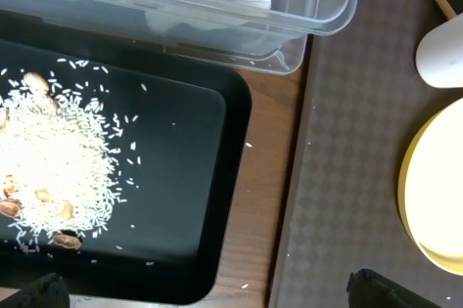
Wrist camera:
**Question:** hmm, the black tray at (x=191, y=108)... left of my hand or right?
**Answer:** Left

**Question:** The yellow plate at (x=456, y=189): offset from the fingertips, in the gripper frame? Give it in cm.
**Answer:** 26.2cm to the right; 8.4cm down; 22.0cm forward

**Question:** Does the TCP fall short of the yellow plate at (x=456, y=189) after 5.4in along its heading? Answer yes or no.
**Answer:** Yes

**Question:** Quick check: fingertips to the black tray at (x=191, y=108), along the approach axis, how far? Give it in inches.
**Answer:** 7.9in

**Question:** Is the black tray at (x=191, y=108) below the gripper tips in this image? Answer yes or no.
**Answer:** No

